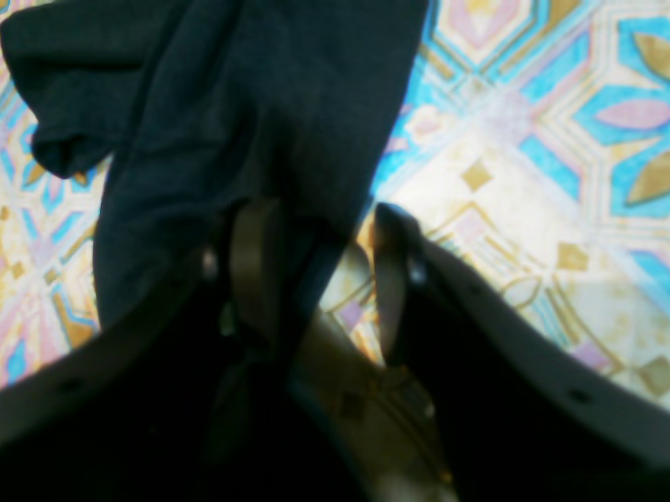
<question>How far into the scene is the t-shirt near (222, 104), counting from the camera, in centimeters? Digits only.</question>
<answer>13.0</answer>
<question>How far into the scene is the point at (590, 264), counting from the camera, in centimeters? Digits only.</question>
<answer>10.2</answer>
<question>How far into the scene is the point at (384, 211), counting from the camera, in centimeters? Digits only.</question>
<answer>10.0</answer>
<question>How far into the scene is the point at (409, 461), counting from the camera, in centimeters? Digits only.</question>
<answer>10.8</answer>
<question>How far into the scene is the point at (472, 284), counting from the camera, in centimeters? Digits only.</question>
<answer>8.1</answer>
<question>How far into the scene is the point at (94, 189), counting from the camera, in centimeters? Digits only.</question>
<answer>16.9</answer>
